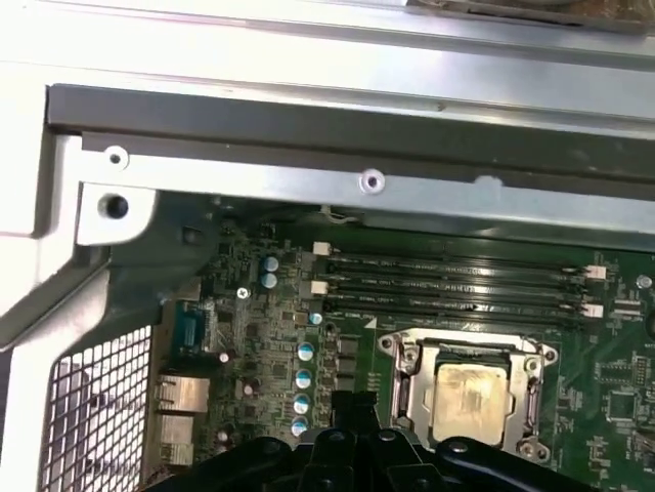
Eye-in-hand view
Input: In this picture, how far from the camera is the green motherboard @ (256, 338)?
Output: approx. 22.6 cm
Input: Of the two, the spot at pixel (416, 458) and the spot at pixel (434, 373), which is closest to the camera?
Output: the spot at pixel (416, 458)
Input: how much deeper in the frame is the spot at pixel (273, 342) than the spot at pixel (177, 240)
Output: approx. 9.2 cm
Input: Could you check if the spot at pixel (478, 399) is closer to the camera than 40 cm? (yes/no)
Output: yes
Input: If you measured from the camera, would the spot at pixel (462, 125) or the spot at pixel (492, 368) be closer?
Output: the spot at pixel (462, 125)
